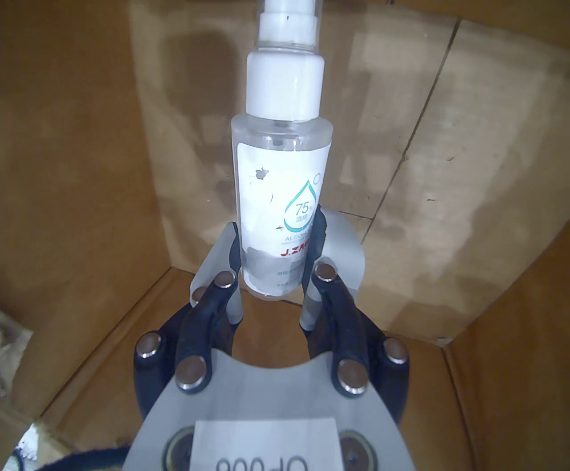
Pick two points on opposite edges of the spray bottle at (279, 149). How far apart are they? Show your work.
Real span ≈ 3.7 cm
Opposite edges: (232, 152), (329, 146)
Span in the image = √((329 − 232)² + (152 − 146)²) = 97 px
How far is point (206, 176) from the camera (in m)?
0.17
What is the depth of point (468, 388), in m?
0.16
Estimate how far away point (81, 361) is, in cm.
15.3
